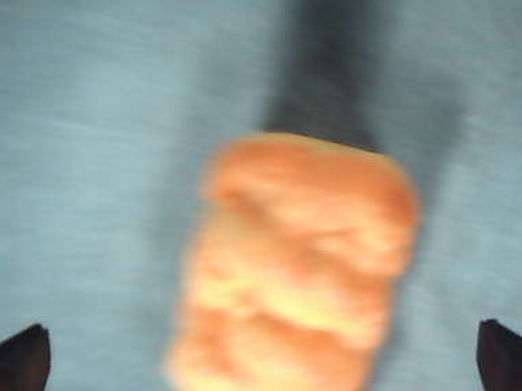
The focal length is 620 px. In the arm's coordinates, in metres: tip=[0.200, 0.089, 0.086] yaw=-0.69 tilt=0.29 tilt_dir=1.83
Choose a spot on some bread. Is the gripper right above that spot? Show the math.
Bread: at (287, 320)
Going straight down, the gripper lands at: (290, 298)
Offset right in the image ≈ -0.001 m
Offset up in the image ≈ -0.006 m
Image right, in the arm's axes = (cos(yaw), sin(yaw)) = (cos(-0.69), sin(-0.69)) = (0.771, -0.637)
Image up, in the arm's axes = (-sin(yaw), cos(yaw)) = (0.637, 0.771)
Move = offset right · image right + offset up · image up = -0.001 · (0.771, -0.637) + (-0.006) · (0.637, 0.771) = (-0.005, -0.004) m
New position = tip + move = (0.200, 0.089) + (-0.005, -0.004) = (0.195, 0.085) m
Distance to move = √((-0.005)² + (-0.004)²) = 0.006 m
Lined up (within 0.02 m)? 0.006 < 0.02, so yes
